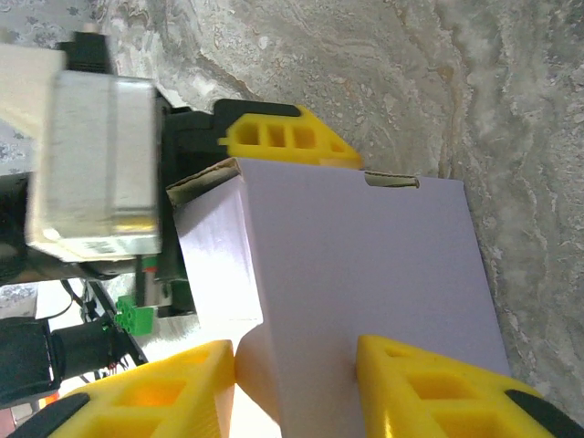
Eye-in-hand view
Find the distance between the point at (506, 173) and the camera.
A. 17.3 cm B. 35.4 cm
A
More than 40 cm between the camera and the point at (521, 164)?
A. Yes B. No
B
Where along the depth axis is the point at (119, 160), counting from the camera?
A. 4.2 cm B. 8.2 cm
B
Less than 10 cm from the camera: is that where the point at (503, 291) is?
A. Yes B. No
B
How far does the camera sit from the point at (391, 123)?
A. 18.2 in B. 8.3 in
B
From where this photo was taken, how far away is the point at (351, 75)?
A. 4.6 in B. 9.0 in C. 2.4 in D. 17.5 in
B
